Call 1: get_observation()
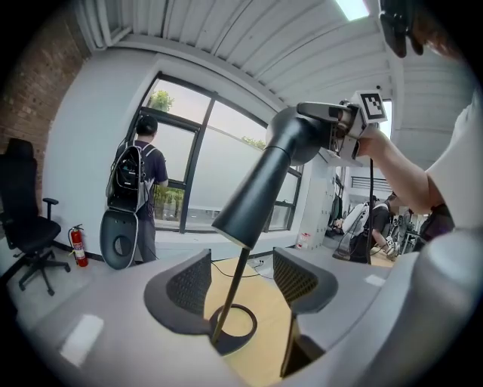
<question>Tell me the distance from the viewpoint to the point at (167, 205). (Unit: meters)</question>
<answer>About 1.41m.</answer>
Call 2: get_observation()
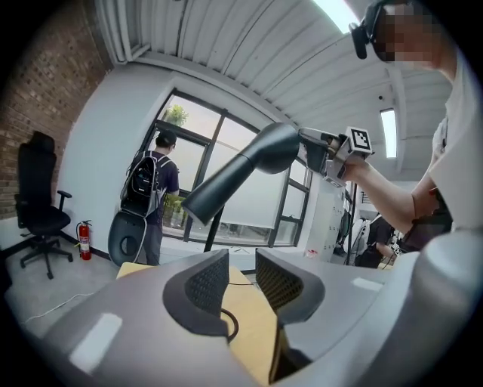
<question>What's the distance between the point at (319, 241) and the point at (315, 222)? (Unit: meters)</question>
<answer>Close to 0.44m.</answer>
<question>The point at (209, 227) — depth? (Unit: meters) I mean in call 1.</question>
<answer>1.76m, roughly.</answer>
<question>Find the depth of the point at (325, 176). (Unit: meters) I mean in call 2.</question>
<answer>The depth is 0.26m.</answer>
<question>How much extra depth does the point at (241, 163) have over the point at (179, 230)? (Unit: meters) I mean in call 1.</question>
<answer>By about 0.45m.</answer>
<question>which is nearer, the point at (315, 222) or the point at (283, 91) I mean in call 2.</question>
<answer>The nearer one is the point at (283, 91).</answer>
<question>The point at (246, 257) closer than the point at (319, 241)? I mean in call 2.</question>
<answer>yep</answer>
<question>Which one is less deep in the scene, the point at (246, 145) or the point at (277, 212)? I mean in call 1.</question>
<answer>The point at (246, 145), by the look of it.</answer>
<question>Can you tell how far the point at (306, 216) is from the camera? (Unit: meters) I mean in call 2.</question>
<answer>Looks like 2.59m.</answer>
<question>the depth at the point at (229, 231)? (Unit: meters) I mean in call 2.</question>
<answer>Looks like 1.89m.</answer>
